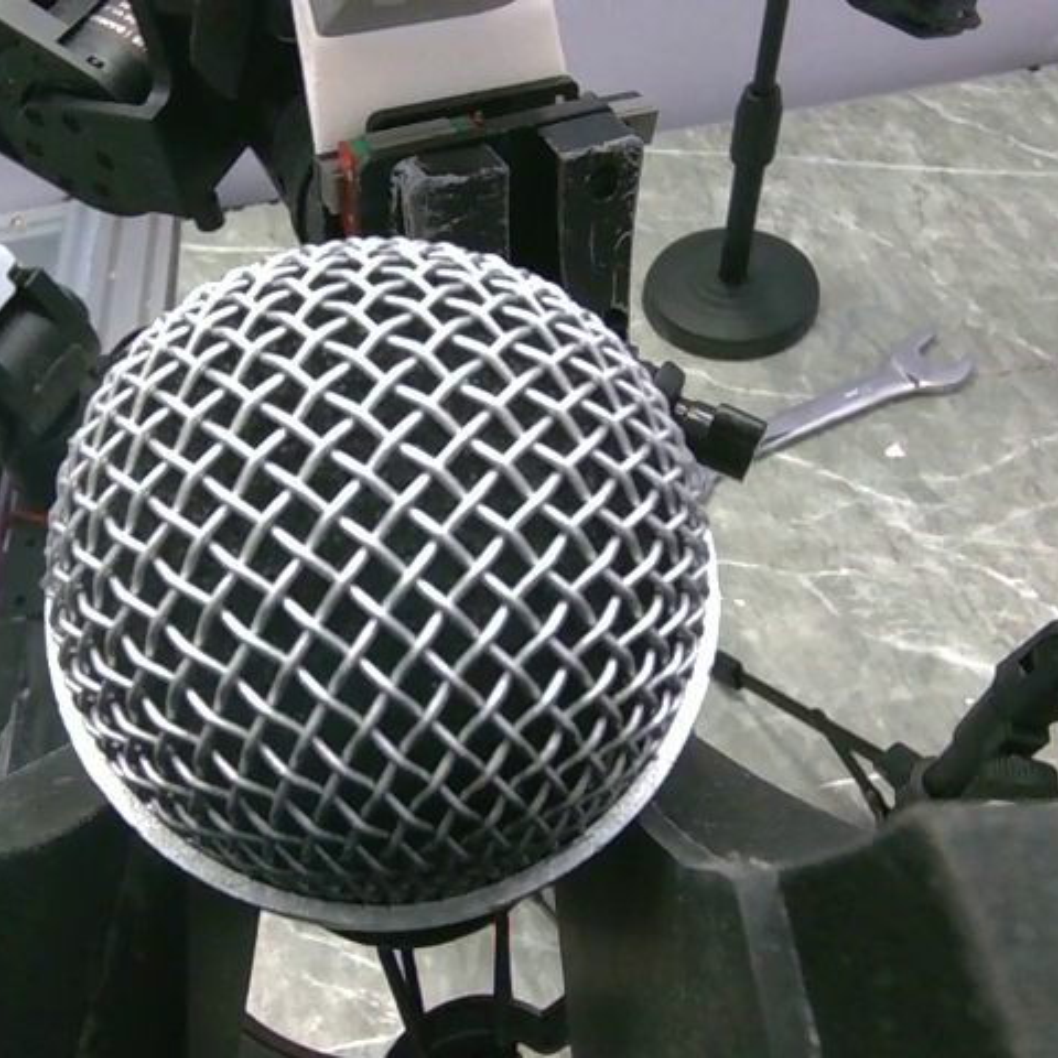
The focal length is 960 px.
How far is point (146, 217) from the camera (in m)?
0.74
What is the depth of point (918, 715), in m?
0.46
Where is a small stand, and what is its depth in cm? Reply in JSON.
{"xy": [732, 287], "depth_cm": 60.6}
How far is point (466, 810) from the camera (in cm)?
7.3
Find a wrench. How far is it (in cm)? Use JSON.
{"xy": [909, 375], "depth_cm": 56.2}
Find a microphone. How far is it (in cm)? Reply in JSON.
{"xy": [382, 574], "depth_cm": 6.9}
